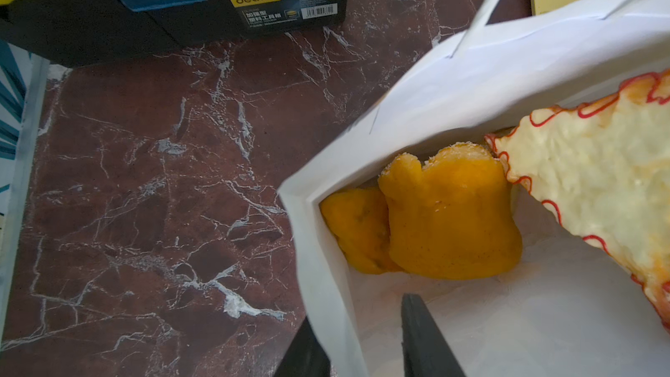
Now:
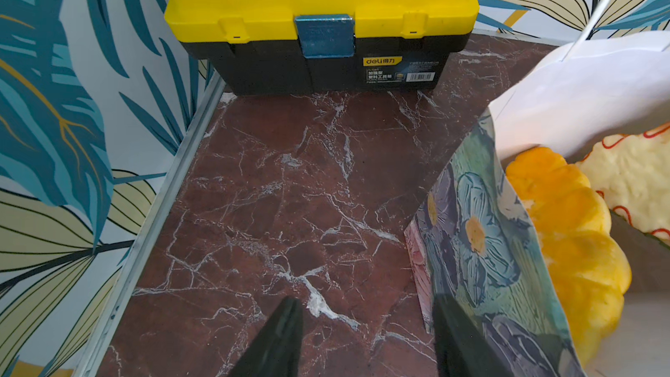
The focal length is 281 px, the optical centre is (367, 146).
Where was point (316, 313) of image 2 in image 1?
[235, 314]
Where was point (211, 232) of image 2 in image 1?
[86, 256]
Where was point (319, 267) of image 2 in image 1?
[231, 266]
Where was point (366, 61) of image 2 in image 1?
[236, 0]
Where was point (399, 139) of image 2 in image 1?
[306, 96]
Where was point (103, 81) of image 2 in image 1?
out of view
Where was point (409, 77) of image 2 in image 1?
[305, 13]
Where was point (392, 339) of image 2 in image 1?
hidden
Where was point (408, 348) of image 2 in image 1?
hidden
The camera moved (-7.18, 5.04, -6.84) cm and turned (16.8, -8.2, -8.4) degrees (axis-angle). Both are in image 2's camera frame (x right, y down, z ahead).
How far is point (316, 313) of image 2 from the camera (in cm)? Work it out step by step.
In image 1: (235, 314)
Lens distortion: small, but non-square pixels can throw off triangulation
Depth: about 33.5 cm
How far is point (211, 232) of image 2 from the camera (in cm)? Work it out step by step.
In image 1: (86, 256)
Lens distortion: small, but non-square pixels can throw off triangulation
Depth: about 37.1 cm
